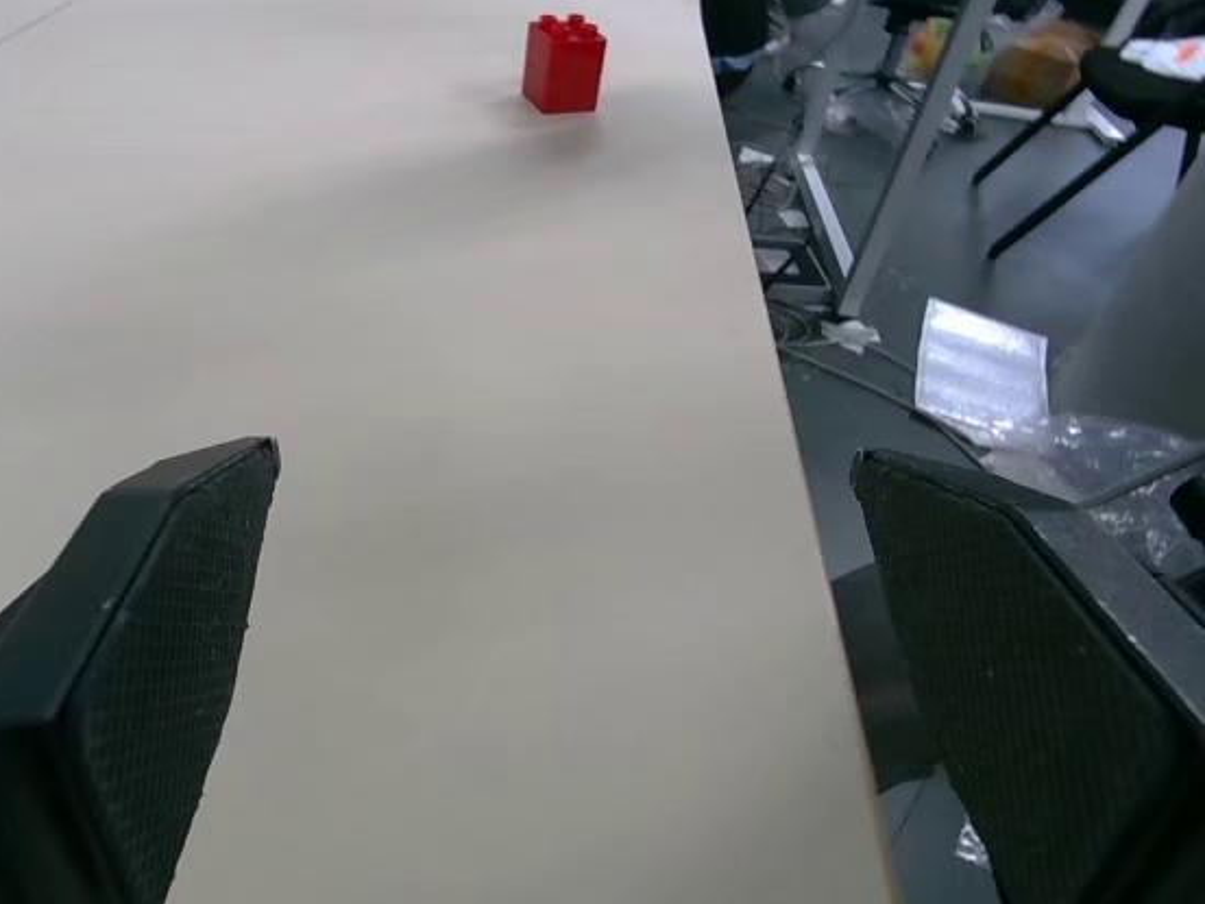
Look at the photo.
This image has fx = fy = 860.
the red cube distance from viewpoint = 16.3 inches.
estimated width of the red cube = 1.5 inches.
